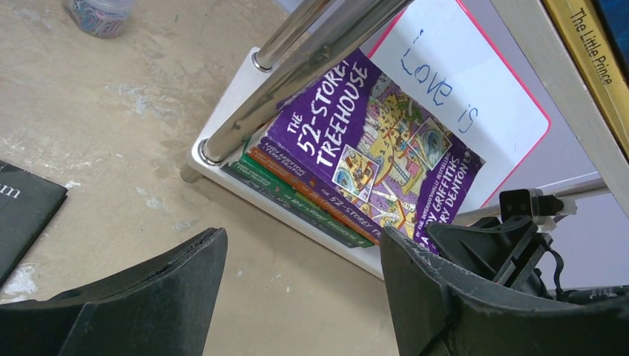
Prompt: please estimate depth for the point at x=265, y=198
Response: It's 0.351 m away.

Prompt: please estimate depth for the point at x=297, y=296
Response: It's 0.417 m away.

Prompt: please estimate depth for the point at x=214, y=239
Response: It's 0.129 m away.

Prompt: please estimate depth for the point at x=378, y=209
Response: It's 0.295 m away.

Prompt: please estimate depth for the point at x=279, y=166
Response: It's 0.285 m away.

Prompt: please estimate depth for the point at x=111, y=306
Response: It's 0.066 m away.

